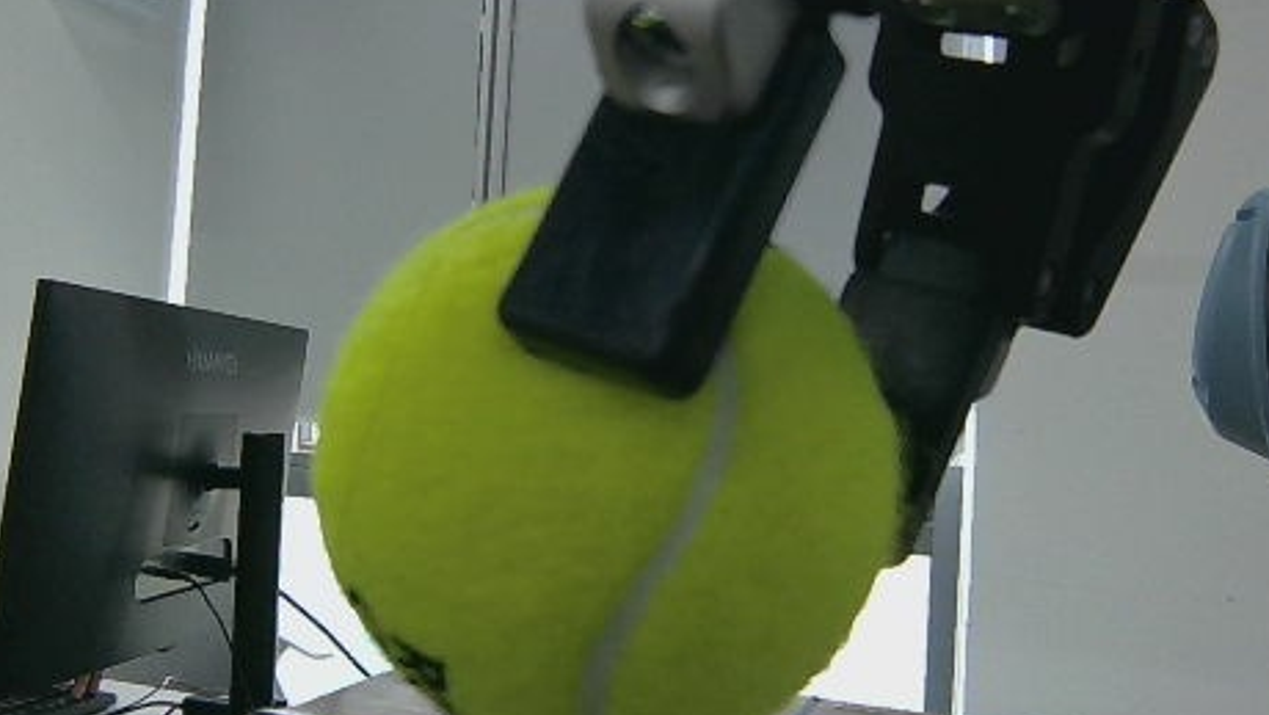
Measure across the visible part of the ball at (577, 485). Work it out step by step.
Actual size ≈ 6.6 cm
Edges: (321, 423), (889, 561)
Size in the image = √((889 − 321)² + (561 − 423)²) = 585 px
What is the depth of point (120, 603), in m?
1.09
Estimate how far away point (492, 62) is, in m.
1.42
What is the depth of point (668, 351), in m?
0.12
